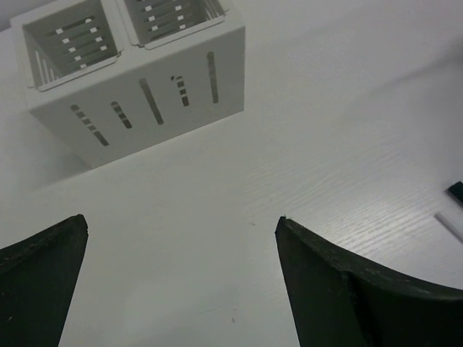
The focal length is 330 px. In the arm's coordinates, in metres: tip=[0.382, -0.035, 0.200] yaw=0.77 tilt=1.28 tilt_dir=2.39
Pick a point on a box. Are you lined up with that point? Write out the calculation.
Box: pixel (150, 97)
Spot straight below the gripper: (221, 278)
Offset right in the image ≈ -0.050 m
Offset up in the image ≈ 0.150 m
Image right, in the arm's axes = (cos(yaw), sin(yaw)) = (cos(0.77), sin(0.77)) = (0.718, 0.696)
Image up, in the arm's axes = (-sin(yaw), cos(yaw)) = (-0.696, 0.718)
Move = offset right × image right + offset up × image up = -0.050 × (0.718, 0.696) + 0.150 × (-0.696, 0.718) = (-0.140, 0.073) m
Target = tip + move = (0.382, -0.035) + (-0.140, 0.073) = (0.242, 0.038) m
Length of the move = √((-0.140)² + 0.073²) = 0.158 m
Lined up (within 0.02 m)? 0.158 ≥ 0.02, so no
